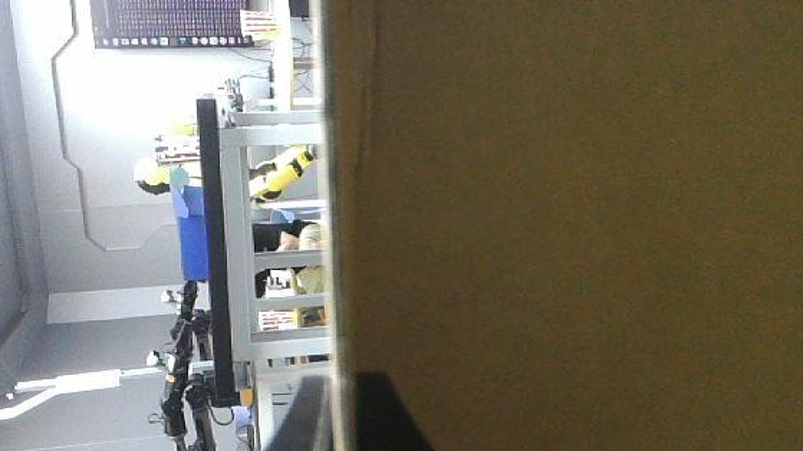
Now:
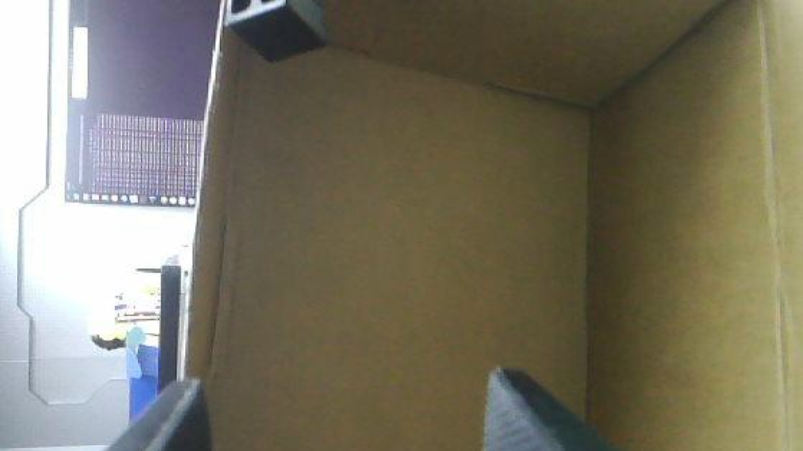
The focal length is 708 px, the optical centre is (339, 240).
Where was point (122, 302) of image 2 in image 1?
[162, 144]
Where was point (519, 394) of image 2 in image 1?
on the gripper
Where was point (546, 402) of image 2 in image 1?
on the gripper
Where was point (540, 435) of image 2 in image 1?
on the gripper
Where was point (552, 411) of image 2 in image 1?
on the gripper
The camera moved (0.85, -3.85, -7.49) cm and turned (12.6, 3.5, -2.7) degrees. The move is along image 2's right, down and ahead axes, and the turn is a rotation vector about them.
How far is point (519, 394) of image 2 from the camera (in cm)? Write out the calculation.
Match in image 1: it moves with the camera, so can't triangulate
Depth ≈ 10.6 cm
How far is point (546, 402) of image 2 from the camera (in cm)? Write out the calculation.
Match in image 1: it moves with the camera, so can't triangulate
Depth ≈ 10.1 cm
